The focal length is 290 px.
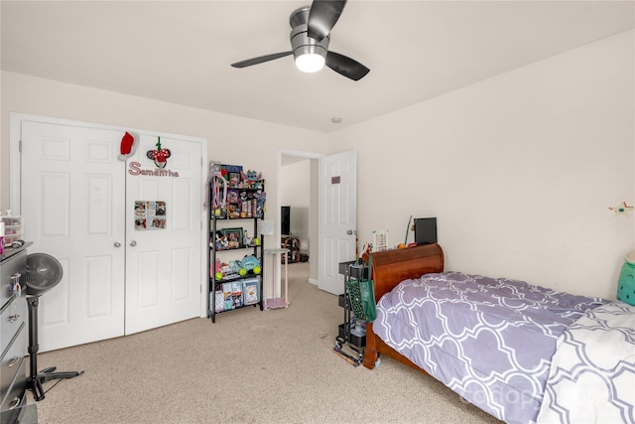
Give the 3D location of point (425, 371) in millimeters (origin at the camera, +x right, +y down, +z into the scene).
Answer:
(755, 1120, 2014)

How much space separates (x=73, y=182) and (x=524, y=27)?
387 centimetres

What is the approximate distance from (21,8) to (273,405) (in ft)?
9.61

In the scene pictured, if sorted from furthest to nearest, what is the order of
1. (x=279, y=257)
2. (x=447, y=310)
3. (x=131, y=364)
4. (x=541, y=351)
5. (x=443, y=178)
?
(x=279, y=257) > (x=443, y=178) > (x=131, y=364) > (x=447, y=310) > (x=541, y=351)

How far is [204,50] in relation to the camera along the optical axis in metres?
2.19

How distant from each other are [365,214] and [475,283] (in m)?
1.76

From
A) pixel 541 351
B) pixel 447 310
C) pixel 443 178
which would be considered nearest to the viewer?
pixel 541 351

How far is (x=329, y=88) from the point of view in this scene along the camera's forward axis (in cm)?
287

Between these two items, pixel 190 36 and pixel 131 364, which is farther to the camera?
pixel 131 364

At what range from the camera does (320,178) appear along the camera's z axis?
449cm

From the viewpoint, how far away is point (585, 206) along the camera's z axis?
2.18m

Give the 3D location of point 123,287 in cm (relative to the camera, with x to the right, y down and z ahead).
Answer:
(-198, 77, 294)

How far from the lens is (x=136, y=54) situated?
2244 millimetres

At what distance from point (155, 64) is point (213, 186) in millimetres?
1283

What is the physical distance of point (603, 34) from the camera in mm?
2027

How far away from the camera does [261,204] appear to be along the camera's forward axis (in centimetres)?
362

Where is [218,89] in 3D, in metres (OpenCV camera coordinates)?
(-0.99, -1.23, 2.89)

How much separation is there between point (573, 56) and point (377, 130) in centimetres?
196

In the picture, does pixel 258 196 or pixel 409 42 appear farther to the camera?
pixel 258 196

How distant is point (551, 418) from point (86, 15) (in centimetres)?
339

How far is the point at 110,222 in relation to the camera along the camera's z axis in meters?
2.87

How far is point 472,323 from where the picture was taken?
5.82 ft

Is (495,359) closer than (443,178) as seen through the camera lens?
Yes
